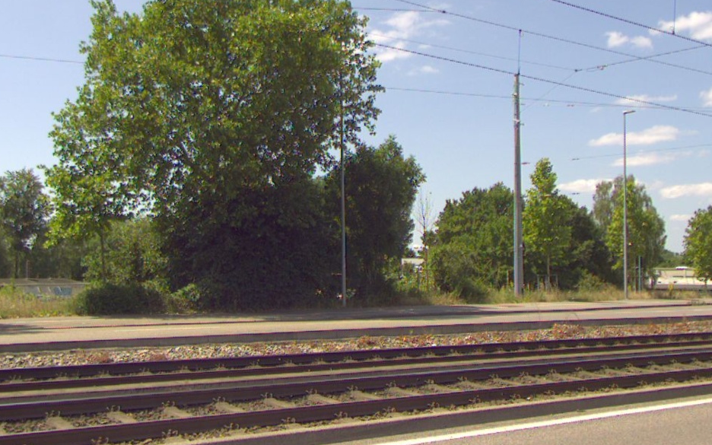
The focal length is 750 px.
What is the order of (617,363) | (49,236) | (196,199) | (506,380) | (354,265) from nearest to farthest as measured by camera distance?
(506,380)
(617,363)
(49,236)
(196,199)
(354,265)

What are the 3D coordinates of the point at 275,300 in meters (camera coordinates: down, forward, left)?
(3.09, 30.80, 3.36)

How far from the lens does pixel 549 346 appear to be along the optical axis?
15.2m

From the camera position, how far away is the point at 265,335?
1438 centimetres

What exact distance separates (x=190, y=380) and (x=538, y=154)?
41.3m

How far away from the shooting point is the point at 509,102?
44.6 meters

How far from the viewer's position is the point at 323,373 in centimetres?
968

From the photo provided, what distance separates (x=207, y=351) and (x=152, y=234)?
20.7 metres

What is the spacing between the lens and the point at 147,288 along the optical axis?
2762 cm

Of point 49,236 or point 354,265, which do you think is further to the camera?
point 354,265

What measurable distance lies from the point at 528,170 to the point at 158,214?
2533 cm

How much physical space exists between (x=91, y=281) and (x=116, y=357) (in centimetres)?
1628

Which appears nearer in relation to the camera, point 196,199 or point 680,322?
point 680,322

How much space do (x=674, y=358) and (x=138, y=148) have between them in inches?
779

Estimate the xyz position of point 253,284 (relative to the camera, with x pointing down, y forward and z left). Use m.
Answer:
(2.43, 29.96, 4.15)

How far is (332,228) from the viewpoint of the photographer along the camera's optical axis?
34.6 m

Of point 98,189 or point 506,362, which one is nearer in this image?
point 506,362

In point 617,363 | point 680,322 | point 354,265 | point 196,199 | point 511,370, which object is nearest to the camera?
point 511,370

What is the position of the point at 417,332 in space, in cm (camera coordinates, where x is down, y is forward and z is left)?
(231, 1664, -131)

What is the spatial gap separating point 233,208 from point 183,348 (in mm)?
16472

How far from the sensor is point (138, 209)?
33.6m

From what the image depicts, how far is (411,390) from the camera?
8783mm

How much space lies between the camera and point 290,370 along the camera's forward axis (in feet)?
33.3
